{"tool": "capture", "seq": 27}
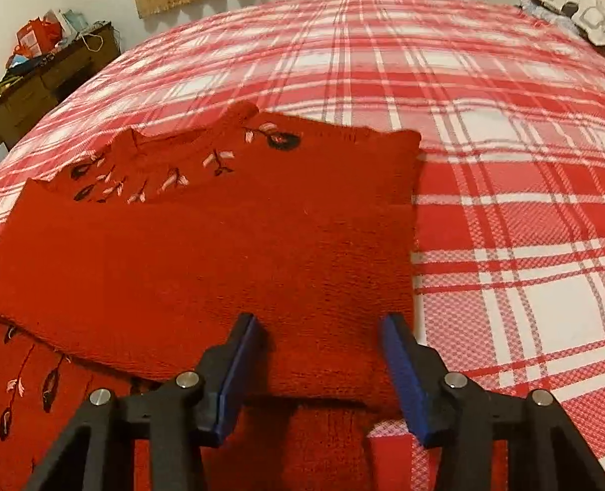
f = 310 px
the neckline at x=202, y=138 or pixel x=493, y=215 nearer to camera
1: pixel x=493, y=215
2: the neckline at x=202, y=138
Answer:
1
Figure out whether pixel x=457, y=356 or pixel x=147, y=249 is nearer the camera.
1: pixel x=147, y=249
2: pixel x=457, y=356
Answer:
2
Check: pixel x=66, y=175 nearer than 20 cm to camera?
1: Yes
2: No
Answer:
2
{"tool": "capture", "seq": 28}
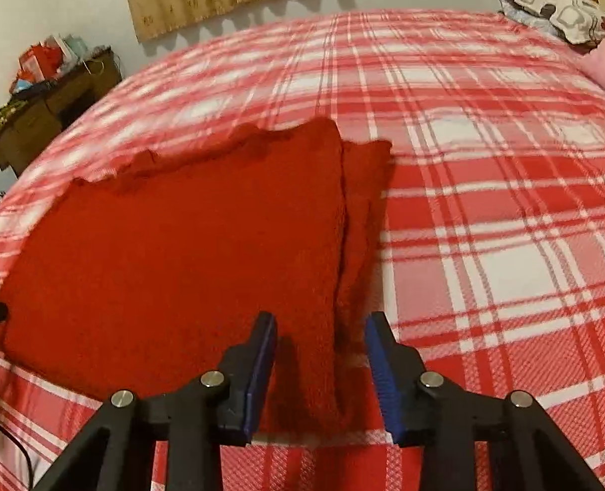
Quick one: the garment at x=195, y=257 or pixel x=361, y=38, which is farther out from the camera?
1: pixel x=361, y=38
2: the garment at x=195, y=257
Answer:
1
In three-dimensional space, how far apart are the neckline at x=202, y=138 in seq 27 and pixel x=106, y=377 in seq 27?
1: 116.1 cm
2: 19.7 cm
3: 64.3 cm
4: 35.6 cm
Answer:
2
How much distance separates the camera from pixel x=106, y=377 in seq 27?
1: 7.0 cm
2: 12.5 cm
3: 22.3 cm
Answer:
2
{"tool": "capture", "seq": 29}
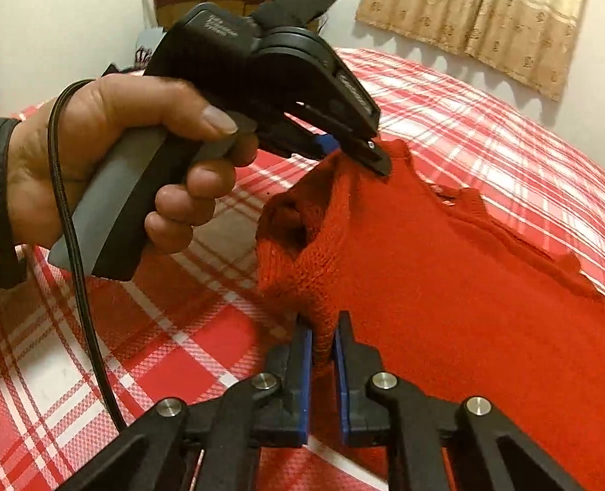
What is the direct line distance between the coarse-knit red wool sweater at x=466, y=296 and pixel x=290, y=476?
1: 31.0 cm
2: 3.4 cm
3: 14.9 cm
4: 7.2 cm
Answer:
3
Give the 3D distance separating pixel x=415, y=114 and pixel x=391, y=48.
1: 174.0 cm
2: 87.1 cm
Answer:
1
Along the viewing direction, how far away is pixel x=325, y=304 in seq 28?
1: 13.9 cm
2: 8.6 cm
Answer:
1
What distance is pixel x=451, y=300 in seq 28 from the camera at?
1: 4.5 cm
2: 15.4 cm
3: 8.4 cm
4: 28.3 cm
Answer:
2
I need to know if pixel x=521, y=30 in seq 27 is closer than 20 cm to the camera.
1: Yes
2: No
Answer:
2
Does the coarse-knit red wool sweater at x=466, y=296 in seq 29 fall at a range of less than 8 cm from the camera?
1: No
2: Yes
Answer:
1
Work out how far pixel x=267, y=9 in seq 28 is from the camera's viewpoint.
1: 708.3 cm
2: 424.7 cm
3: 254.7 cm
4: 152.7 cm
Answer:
4
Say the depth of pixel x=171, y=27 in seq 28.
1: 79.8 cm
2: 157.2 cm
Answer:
2
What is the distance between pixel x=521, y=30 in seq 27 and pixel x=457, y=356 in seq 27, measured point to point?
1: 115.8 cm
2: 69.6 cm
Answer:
2
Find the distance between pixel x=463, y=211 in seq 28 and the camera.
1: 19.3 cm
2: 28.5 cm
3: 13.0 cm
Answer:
1
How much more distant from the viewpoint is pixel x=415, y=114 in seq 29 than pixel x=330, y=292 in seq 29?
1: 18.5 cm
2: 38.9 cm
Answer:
2
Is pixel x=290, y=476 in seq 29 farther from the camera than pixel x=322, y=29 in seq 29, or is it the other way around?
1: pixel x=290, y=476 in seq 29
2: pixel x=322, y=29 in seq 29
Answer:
2
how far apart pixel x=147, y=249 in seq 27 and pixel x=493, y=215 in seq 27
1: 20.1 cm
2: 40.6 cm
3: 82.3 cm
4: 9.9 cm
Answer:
1
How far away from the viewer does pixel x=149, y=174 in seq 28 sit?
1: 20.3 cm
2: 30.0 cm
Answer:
2
